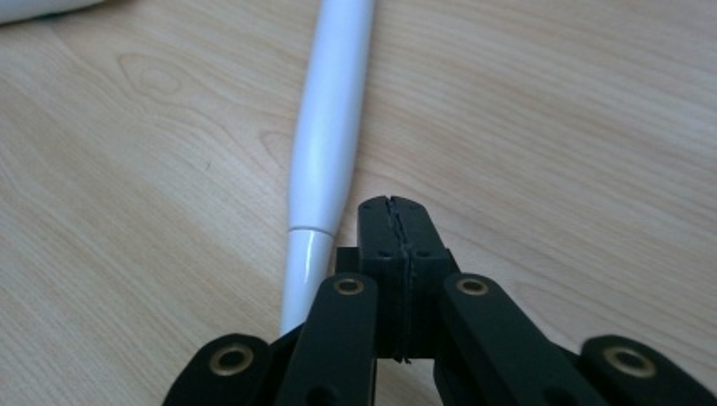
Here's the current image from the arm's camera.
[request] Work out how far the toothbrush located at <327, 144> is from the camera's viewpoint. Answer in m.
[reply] 0.141
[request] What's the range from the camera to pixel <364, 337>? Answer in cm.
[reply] 5.7
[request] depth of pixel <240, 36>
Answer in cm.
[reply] 18.8
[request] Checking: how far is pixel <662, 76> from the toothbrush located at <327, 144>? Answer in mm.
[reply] 147
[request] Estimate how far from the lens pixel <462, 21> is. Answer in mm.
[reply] 180
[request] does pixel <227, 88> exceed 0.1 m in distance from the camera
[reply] yes
